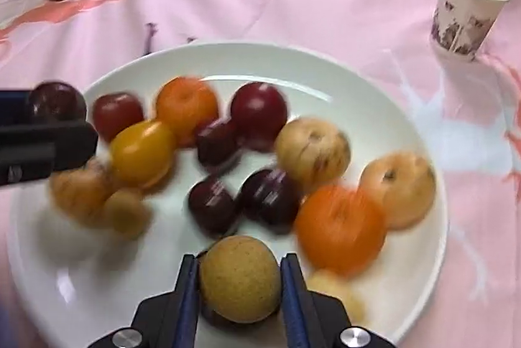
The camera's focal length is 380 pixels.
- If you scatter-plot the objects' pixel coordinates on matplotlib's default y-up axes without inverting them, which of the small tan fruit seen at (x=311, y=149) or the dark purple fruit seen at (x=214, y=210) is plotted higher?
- the dark purple fruit
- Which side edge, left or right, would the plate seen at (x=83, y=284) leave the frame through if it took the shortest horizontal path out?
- left
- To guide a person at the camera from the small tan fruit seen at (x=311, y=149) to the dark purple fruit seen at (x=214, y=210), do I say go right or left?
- left
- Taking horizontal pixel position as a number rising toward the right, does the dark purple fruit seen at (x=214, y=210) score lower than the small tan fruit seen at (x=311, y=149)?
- yes
